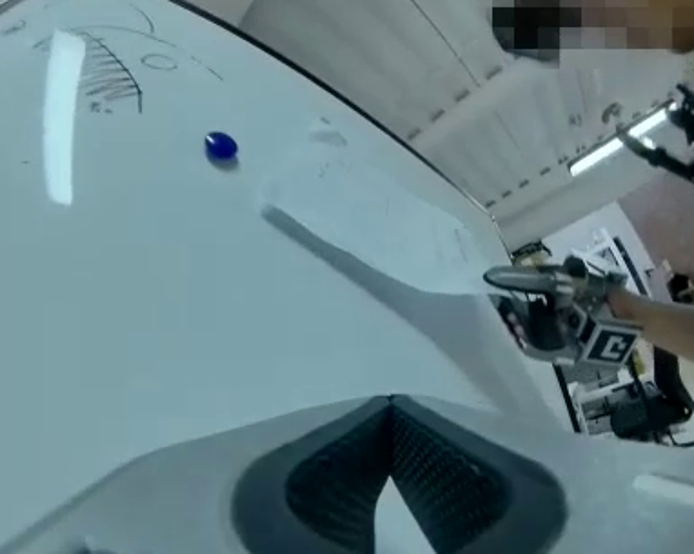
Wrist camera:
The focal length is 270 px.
measured depth of the spot at pixel (293, 455)	68 mm
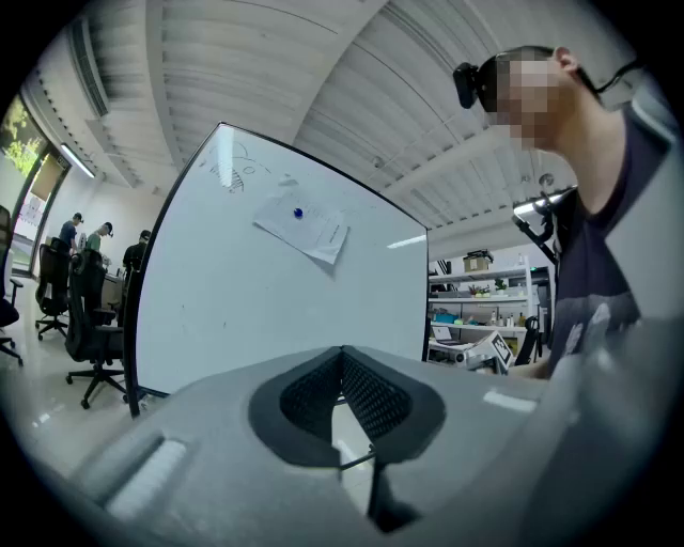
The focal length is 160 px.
measured depth of the spot at pixel (273, 272)	459 mm
